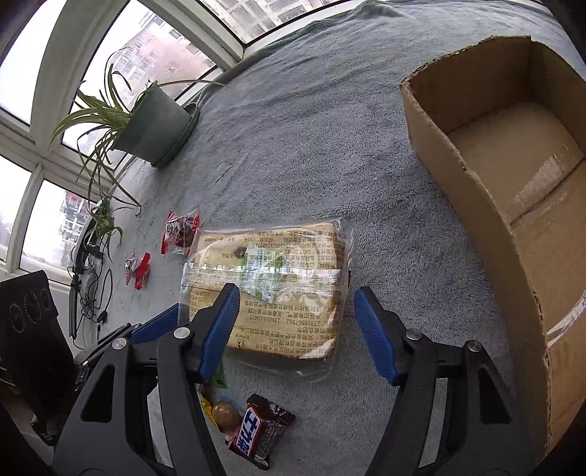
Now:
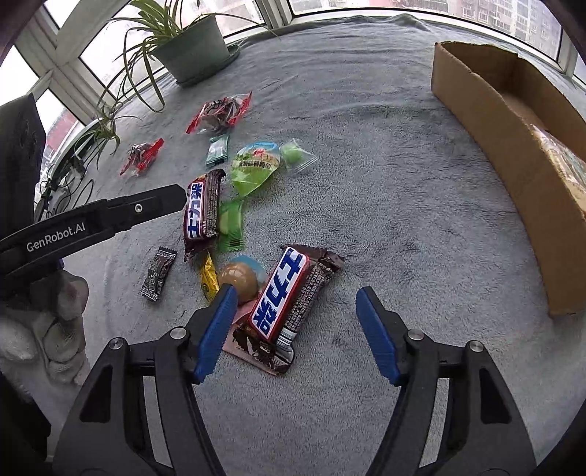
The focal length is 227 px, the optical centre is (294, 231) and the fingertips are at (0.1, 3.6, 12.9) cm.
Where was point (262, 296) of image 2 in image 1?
[243, 421]
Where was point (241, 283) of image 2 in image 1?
[226, 416]
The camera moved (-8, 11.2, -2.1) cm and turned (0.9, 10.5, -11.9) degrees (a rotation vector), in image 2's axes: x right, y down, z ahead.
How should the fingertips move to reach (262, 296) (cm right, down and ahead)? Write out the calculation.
In image 1: (243, 421)
Lens distortion: too large to triangulate
Estimated depth ≈ 12.8 cm
Right of the camera ≈ -1.9 cm
Down from the camera ≈ 3.8 cm
Offset = (right, down, depth) − fingertips = (-1.9, 3.8, 12.8) − (0.1, 3.6, 12.9) = (-2.0, 0.2, -0.1) cm
Is that point where the fingertips would close? yes
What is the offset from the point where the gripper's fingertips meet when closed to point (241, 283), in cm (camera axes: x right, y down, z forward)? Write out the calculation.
In image 1: (226, 416)
Lens distortion: too large to triangulate
Estimated depth ≈ 14.1 cm
Right of the camera ≈ -3.4 cm
Down from the camera ≈ 3.4 cm
Offset = (right, down, depth) − fingertips = (-3.4, 3.4, 14.1) − (0.1, 3.6, 12.9) = (-3.5, -0.2, 1.2) cm
Is that point where the fingertips would close? maybe
